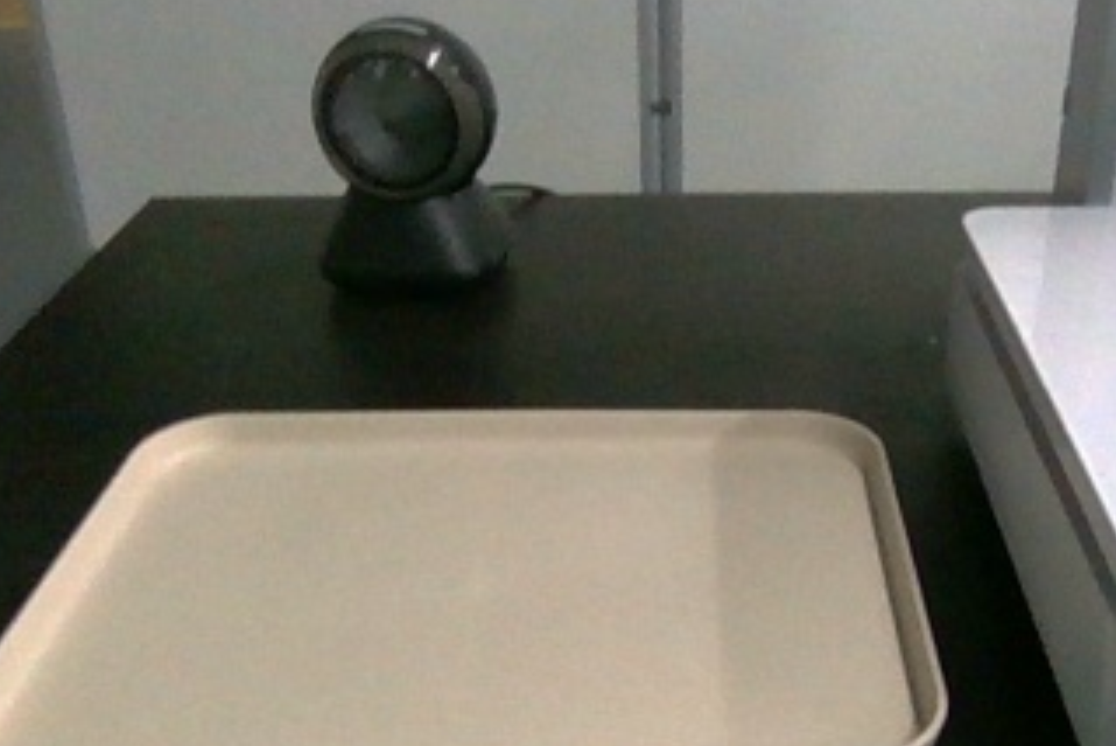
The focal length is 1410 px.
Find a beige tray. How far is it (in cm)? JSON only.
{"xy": [295, 597], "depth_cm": 49.7}
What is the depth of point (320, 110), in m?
0.713
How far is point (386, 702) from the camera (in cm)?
44.8
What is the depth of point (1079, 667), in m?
0.399
